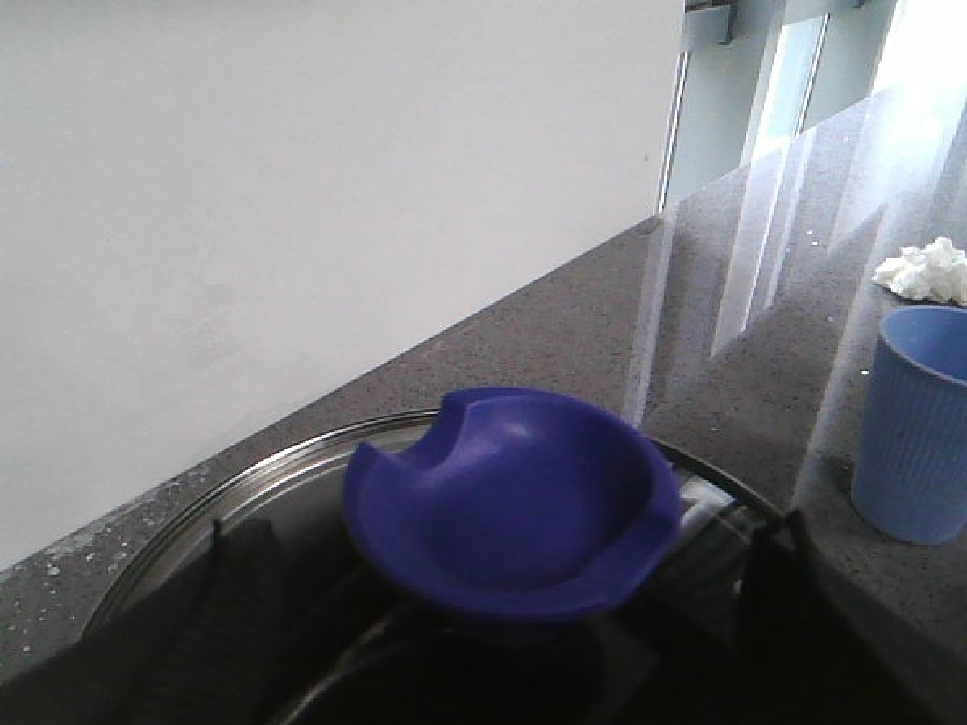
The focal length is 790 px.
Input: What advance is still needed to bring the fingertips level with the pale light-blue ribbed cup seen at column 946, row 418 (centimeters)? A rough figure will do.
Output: About 24 centimeters, forward only.
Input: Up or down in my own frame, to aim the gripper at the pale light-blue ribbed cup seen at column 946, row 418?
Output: Go down.
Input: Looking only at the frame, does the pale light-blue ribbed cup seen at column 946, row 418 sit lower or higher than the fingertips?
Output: In the frame, the pale light-blue ribbed cup seen at column 946, row 418 appears higher than the fingertips.
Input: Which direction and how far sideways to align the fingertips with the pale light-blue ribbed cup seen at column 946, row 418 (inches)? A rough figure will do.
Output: 8 inches to the right.
